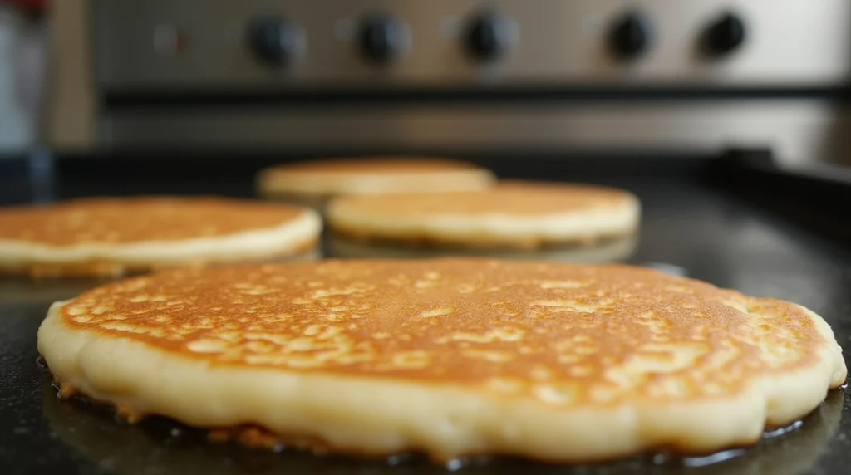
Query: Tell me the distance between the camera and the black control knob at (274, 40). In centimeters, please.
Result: 95.9 cm
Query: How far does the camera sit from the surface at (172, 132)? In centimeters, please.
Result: 101.2 cm
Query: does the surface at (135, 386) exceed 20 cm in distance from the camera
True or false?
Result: true
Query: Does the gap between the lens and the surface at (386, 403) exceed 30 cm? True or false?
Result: true
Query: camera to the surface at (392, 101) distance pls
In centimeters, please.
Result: 100.4 cm
